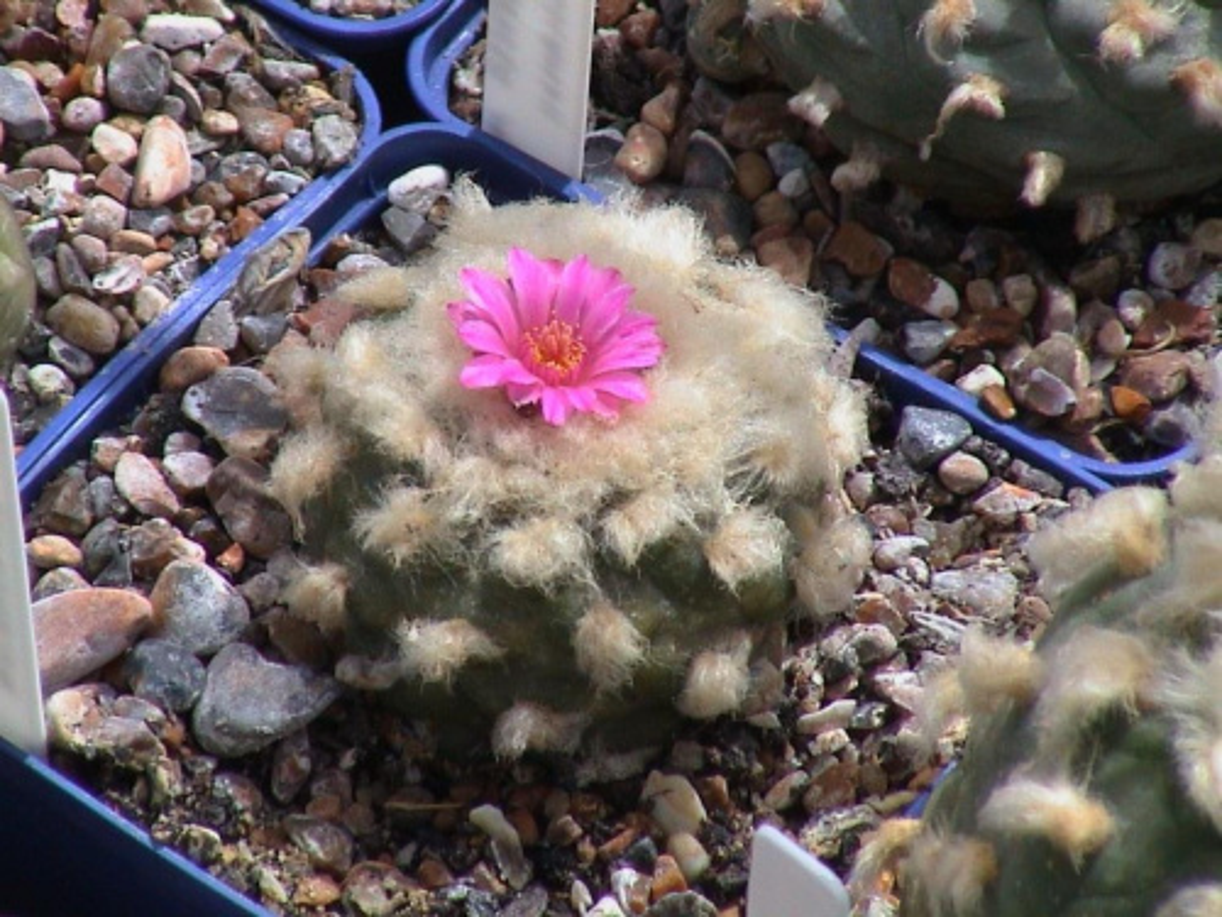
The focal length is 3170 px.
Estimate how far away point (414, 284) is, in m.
0.411
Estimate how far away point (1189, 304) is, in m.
0.457
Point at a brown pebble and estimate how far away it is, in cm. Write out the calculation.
Location: (84, 632)
Opposite edges: (40, 659), (142, 597)
Apparent size = √((142 - 40)² + (659 - 597)²) = 119 px
Physical size ≈ 1.5 cm
Depth = focal length · physical size / apparent size = 3170 · 1.5 / 119 = 40.0 cm
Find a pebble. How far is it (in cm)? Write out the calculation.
Location: (255, 703)
Opposite edges: (191, 717), (336, 683)
Apparent size = √((336 - 191)² + (717 - 683)²) = 149 px
Physical size ≈ 1.9 cm
Depth = focal length · physical size / apparent size = 3170 · 1.9 / 149 = 40.4 cm
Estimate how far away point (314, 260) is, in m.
0.456
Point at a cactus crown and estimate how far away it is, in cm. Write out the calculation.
Location: (578, 492)
Opposite edges: (284, 497), (856, 453)
Apparent size = √((856 - 284)² + (497 - 453)²) = 574 px
Physical size ≈ 7.0 cm
Depth = focal length · physical size / apparent size = 3170 · 7.0 / 574 = 38.7 cm
